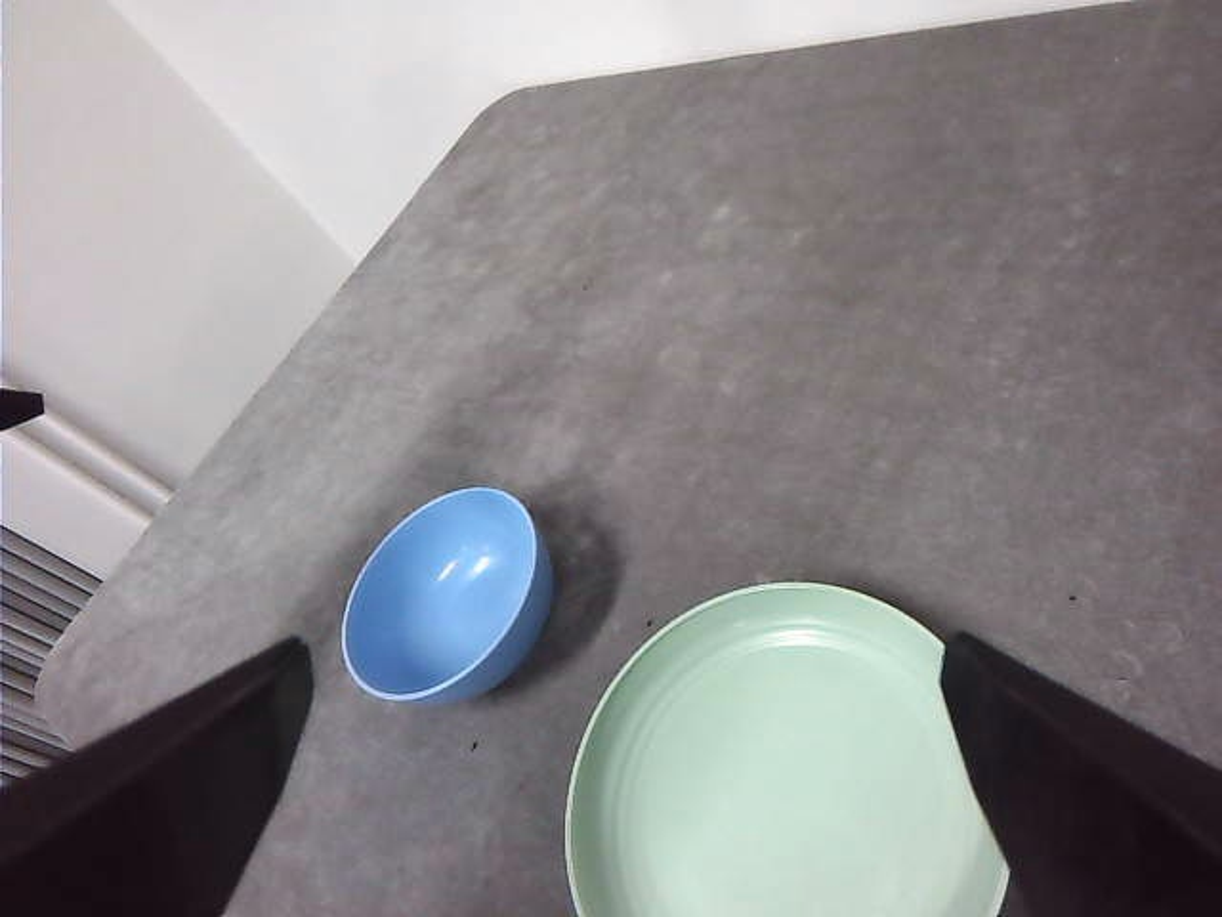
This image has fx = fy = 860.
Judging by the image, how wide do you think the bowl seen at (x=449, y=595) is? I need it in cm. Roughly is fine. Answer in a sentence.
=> The span of the bowl seen at (x=449, y=595) from edge to edge is 13cm.
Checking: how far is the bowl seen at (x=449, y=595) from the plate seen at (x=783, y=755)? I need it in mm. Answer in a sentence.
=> The plate seen at (x=783, y=755) lies at a distance from the bowl seen at (x=449, y=595) of about 249mm.
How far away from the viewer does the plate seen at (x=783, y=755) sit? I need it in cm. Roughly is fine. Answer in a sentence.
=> From where the picture was taken, the plate seen at (x=783, y=755) is about 40cm away.
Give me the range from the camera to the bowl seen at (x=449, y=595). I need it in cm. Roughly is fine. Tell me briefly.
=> The depth of the bowl seen at (x=449, y=595) is 56cm.
